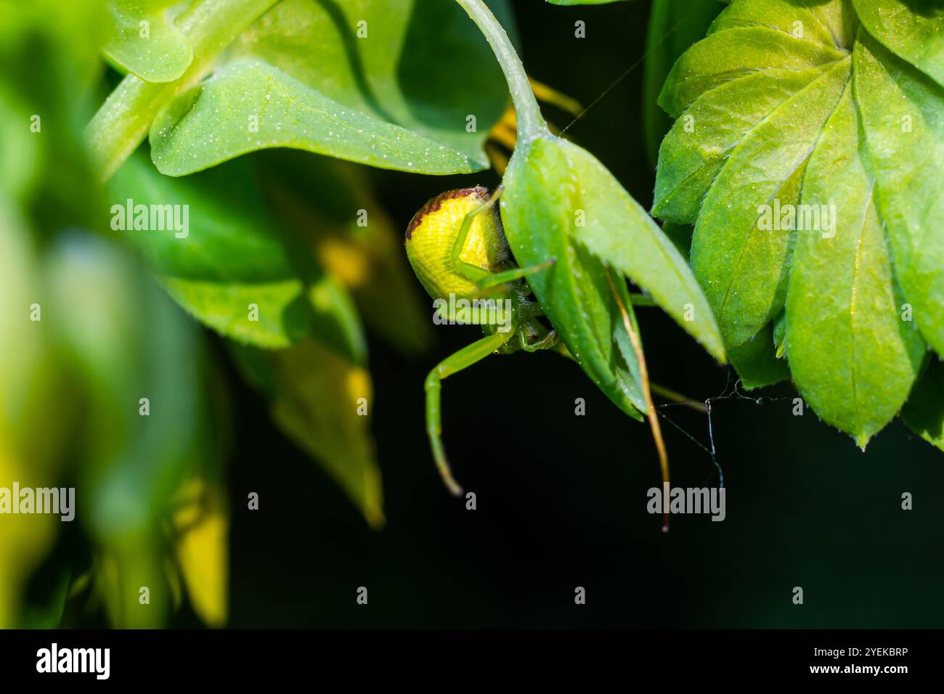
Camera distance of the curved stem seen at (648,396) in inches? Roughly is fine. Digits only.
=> 2
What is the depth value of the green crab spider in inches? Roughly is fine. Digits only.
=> 2
